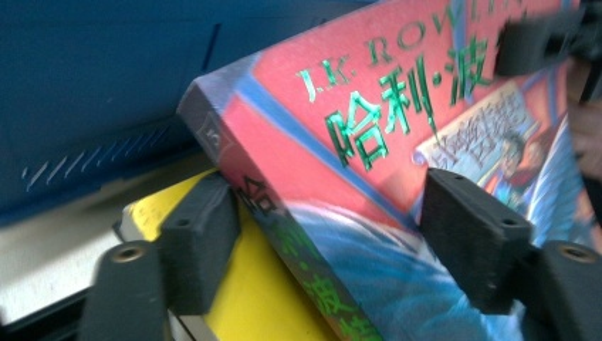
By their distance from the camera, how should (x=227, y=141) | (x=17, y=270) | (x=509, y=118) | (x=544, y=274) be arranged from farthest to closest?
(x=509, y=118) > (x=17, y=270) > (x=227, y=141) > (x=544, y=274)

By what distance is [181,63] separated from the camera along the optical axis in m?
0.128

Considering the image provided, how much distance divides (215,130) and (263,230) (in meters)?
0.031

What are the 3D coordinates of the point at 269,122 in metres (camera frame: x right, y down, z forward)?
(-0.008, -0.012, 0.080)

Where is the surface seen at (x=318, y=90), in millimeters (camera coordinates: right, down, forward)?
(5, -23, 87)

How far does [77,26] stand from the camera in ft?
0.284

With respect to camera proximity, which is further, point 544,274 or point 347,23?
point 347,23

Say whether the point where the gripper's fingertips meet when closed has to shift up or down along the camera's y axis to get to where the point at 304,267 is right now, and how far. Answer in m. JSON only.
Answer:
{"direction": "down", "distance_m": 0.019}

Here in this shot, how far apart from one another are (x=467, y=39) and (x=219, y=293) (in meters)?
0.125

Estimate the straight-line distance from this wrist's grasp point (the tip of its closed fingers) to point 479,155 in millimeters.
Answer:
67

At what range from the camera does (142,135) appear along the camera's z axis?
0.477ft

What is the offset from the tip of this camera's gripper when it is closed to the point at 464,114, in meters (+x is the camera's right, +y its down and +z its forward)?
(0.056, -0.030, 0.009)

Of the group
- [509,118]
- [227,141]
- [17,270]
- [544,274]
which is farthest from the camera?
[509,118]

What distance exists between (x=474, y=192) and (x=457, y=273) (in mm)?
21

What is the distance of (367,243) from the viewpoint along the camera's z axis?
3.37 inches

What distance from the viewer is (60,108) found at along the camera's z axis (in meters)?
0.102

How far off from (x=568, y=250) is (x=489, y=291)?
17 millimetres

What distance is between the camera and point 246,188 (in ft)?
0.272

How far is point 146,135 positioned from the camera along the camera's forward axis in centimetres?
14.8

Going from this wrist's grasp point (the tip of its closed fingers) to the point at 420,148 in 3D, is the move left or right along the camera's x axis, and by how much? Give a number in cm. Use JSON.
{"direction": "right", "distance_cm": 3.0}

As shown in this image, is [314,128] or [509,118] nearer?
[314,128]

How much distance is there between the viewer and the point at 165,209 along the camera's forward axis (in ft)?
0.267

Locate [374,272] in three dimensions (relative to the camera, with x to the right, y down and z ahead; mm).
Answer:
(20, 28, 84)

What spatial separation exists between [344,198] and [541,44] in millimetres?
99

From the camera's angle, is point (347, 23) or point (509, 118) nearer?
point (347, 23)

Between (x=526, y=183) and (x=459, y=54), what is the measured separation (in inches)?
3.10

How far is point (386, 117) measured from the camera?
97 mm
